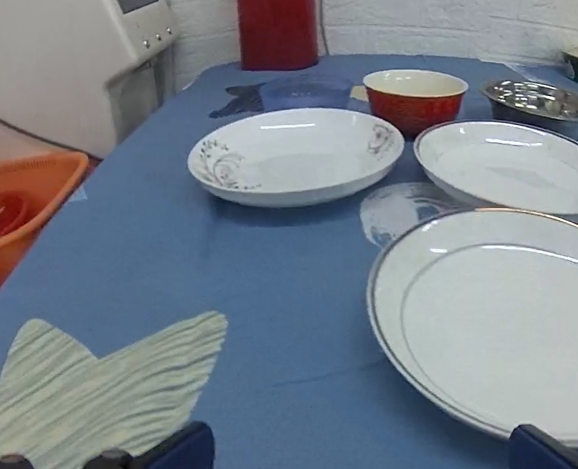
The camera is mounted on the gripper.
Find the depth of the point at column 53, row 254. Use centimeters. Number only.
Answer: 35.0
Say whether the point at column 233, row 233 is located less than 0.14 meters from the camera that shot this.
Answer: no
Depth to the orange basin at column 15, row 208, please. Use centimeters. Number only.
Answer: 75.5
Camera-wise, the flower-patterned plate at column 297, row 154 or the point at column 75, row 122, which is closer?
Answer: flower-patterned plate at column 297, row 154
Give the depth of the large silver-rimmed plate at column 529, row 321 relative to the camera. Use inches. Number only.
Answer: 8.9
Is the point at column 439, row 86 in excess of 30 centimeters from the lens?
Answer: yes
